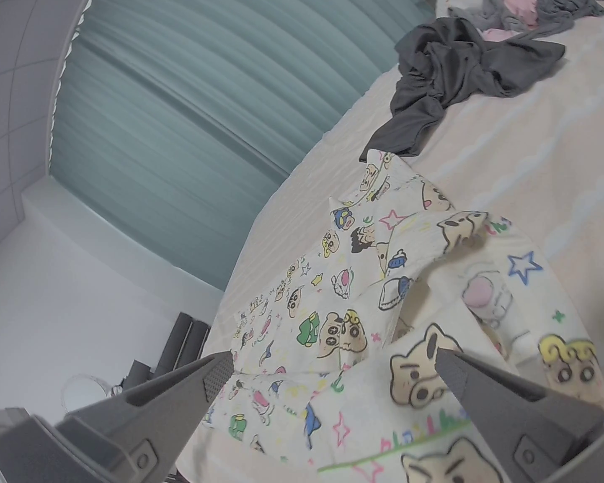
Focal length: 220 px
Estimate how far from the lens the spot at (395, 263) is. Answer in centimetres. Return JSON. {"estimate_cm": 16.1}
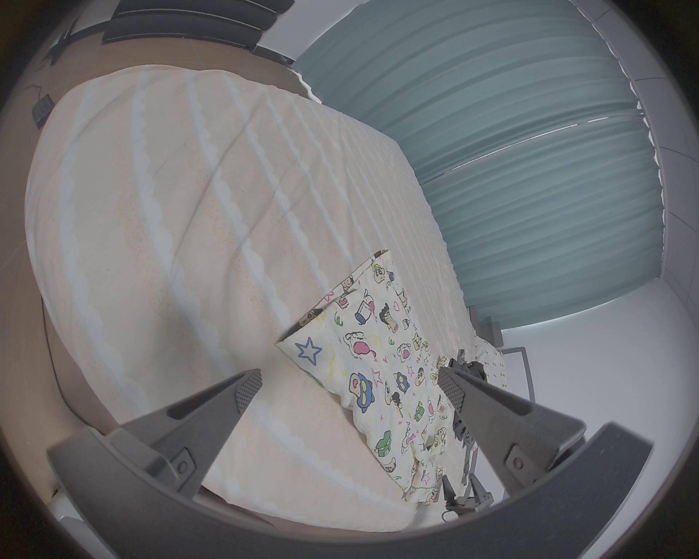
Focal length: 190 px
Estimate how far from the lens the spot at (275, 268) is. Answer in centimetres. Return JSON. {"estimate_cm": 19.5}
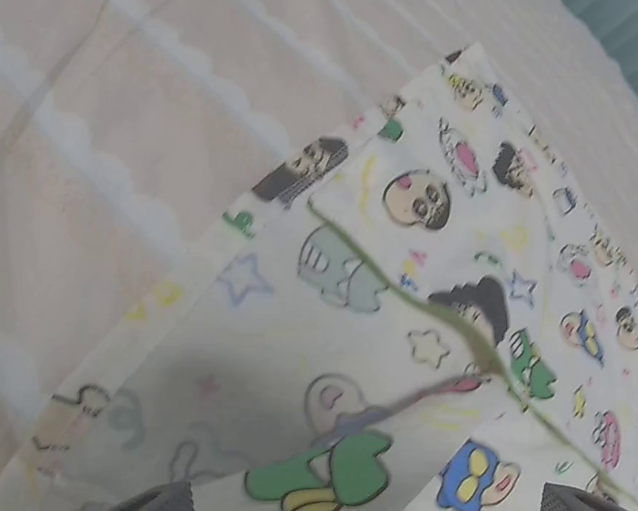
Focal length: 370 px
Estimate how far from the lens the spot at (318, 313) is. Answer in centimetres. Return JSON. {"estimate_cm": 15.8}
